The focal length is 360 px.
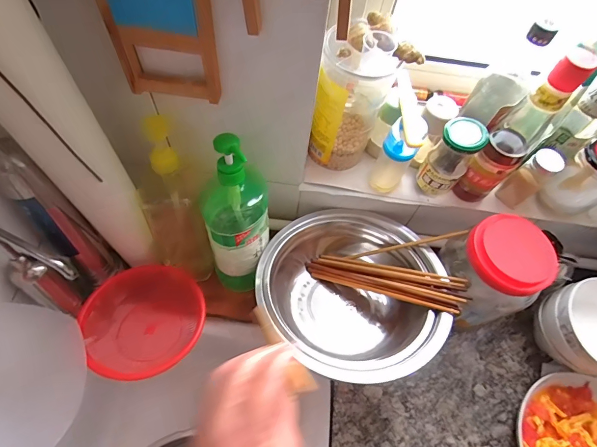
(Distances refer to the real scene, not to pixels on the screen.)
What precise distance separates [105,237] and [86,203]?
0.312ft

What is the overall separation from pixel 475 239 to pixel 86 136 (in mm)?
504

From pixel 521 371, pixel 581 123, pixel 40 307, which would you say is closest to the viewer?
pixel 40 307

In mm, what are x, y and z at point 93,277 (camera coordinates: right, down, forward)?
(-319, 84, 561)

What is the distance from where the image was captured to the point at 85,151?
0.37 metres

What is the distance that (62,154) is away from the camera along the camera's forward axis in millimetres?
368

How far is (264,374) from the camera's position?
253 millimetres

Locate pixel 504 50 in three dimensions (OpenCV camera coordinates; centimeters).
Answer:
(49.4, -41.4, 86.4)

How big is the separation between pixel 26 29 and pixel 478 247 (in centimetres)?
54.6

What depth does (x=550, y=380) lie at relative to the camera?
58.0 centimetres

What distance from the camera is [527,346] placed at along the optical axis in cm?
62.9

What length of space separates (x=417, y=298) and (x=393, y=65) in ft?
1.07

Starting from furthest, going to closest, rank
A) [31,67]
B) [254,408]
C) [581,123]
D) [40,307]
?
1. [581,123]
2. [40,307]
3. [31,67]
4. [254,408]

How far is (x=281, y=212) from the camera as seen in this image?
67.0 centimetres

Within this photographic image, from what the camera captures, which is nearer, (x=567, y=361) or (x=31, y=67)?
(x=31, y=67)

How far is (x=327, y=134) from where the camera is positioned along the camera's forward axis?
0.53 metres

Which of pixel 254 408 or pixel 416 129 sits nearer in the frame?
pixel 254 408

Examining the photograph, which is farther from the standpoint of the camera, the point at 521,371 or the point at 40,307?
the point at 521,371

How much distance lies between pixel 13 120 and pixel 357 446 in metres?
0.59

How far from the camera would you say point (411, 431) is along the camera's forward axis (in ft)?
1.83

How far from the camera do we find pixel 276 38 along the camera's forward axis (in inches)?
14.28

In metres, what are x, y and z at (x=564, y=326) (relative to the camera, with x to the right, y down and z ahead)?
(0.394, 0.153, 0.536)

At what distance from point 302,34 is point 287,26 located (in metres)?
0.02
